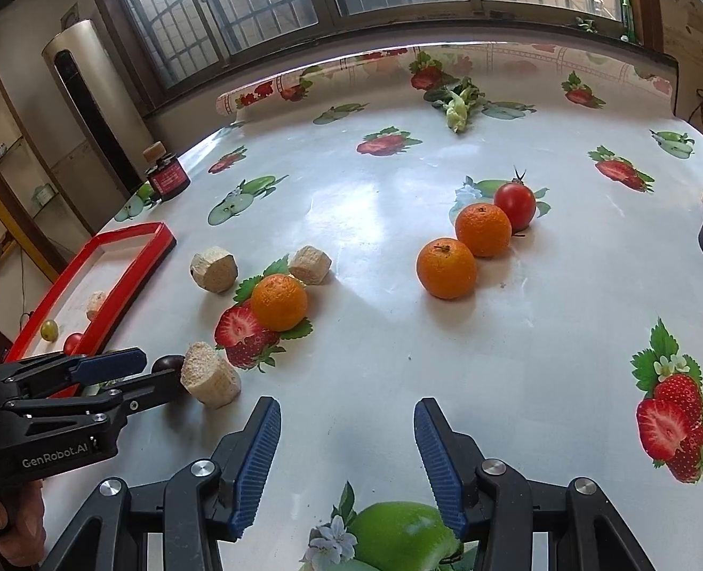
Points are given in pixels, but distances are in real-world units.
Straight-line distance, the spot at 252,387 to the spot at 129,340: 153mm.
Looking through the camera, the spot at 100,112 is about 1280mm away.
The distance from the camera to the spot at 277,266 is 246mm.
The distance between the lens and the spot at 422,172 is 291mm.
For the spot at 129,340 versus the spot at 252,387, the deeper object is the spot at 129,340.
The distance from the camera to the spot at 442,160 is 300mm.
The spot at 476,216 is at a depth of 187mm.
